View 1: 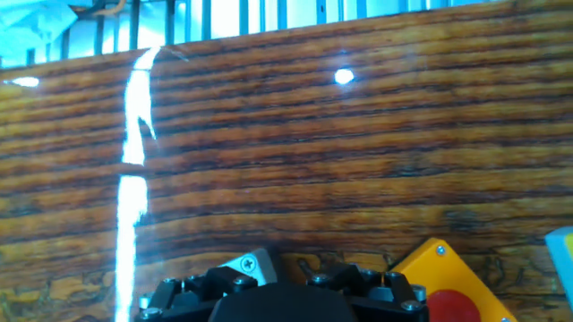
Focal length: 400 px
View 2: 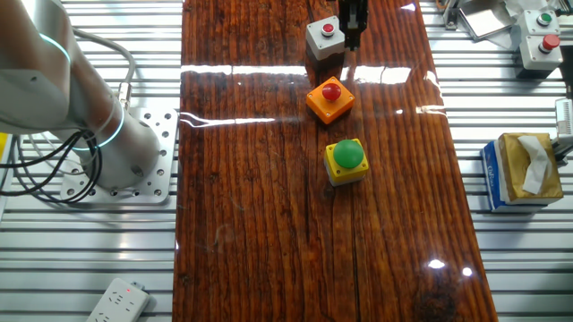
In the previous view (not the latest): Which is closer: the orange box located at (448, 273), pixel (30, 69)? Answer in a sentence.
Out of the orange box located at (448, 273) and pixel (30, 69), closest to the camera is the orange box located at (448, 273).
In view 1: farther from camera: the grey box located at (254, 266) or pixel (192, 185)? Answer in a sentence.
Between pixel (192, 185) and the grey box located at (254, 266), the one that lies farther from the camera is pixel (192, 185).
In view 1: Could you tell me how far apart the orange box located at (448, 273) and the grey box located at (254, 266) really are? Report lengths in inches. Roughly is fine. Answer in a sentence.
Taking depth into account, the orange box located at (448, 273) and the grey box located at (254, 266) are 6 inches apart.
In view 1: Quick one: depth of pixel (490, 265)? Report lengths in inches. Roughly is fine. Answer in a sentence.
The z-distance from the camera to pixel (490, 265) is 14 inches.
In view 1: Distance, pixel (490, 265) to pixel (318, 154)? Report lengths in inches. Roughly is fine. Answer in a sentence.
The distance of pixel (490, 265) from pixel (318, 154) is about 7 inches.
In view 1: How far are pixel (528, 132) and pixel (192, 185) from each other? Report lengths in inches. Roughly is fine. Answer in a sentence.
In the real scene, pixel (528, 132) and pixel (192, 185) are separated by 12 inches, point to point.
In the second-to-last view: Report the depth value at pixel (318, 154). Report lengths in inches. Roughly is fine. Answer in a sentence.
The camera depth at pixel (318, 154) is 15 inches.
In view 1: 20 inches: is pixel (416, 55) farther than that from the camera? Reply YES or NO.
NO
